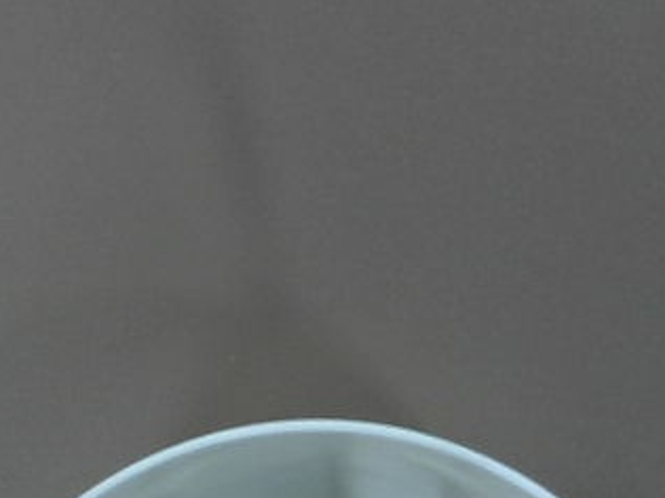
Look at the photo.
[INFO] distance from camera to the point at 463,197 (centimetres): 19.1
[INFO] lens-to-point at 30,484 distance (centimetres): 19.1
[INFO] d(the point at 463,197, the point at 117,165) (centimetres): 6.7
